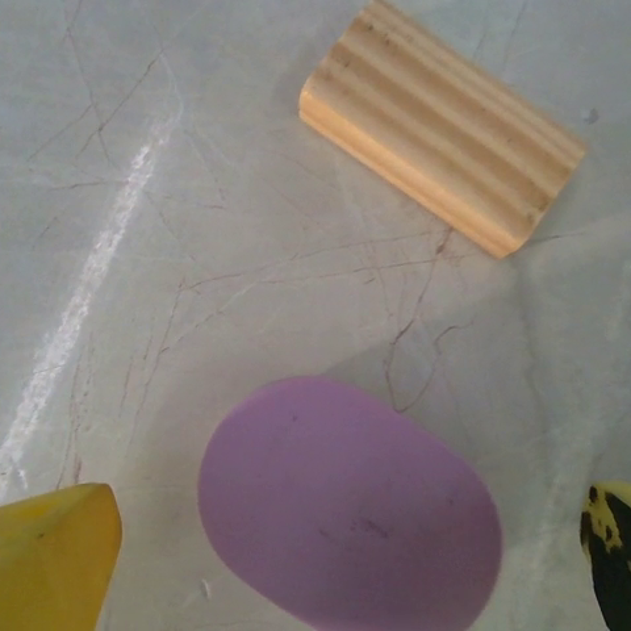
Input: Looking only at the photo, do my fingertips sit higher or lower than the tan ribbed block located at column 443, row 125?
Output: In the photo, the fingertips appear lower than the tan ribbed block located at column 443, row 125.
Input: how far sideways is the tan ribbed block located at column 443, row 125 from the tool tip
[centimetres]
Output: The horizontal offset in the image from the tool tip to the tan ribbed block located at column 443, row 125 is 2.1 centimetres right.
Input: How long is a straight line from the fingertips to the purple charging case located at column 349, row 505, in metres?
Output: The gap between the jaw tips and the purple charging case located at column 349, row 505 is about 0.004 metres.
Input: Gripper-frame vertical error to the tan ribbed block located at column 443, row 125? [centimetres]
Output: The gripper's vertical error to the tan ribbed block located at column 443, row 125, expressed in its own frame, is 6.0 centimetres up.
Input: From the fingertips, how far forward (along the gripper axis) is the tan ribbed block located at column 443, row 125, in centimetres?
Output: The remaining forward travel before the fingers are even with the tan ribbed block located at column 443, row 125 is 5.3 centimetres.
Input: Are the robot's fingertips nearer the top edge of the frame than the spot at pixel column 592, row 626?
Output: Yes.
